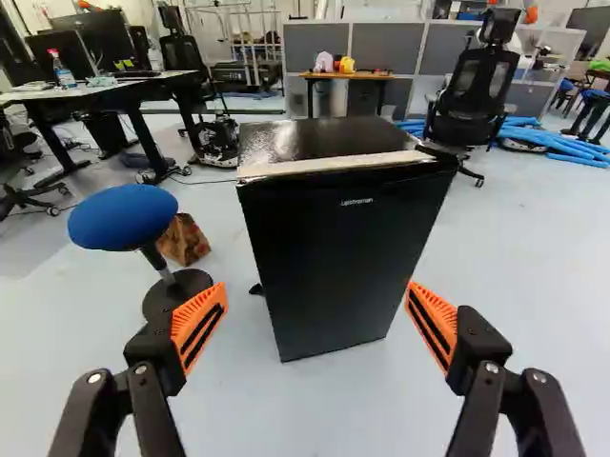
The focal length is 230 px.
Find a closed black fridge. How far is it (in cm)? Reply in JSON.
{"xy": [334, 268], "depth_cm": 58.8}
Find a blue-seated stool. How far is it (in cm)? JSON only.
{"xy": [119, 217], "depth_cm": 66.7}
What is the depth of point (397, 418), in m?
0.757
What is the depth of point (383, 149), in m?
0.520
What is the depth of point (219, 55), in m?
5.533
